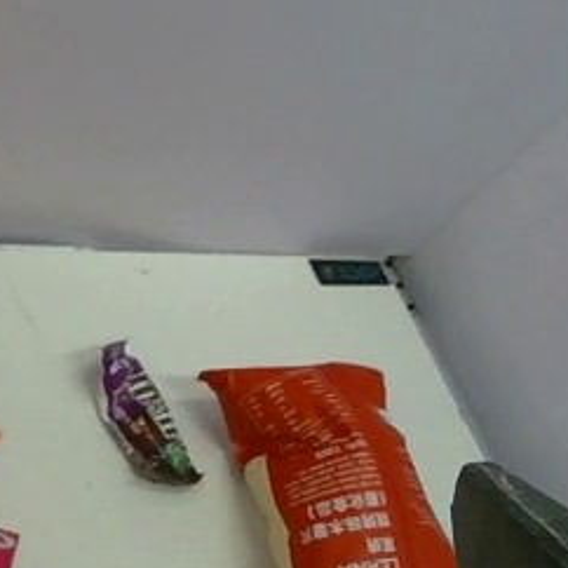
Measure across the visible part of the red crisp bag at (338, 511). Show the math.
Physical size ≈ 12.5 cm
Opposite edges: (269, 535), (421, 484)
Size in pixels = √((421 − 269)² + (535 − 484)²) = 160 px
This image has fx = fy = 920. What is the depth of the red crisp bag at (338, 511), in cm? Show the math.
Distance = focal length × physical size / size in pixels = 920 × 12.5 / 160 = 71.9 cm
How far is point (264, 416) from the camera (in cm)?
71.6
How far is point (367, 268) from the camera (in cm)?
100.8
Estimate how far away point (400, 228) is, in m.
1.00
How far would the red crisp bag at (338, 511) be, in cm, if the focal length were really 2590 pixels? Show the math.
Distance = focal length × physical size / size in pixels = 2590 × 12.5 / 160 = 202.3 cm
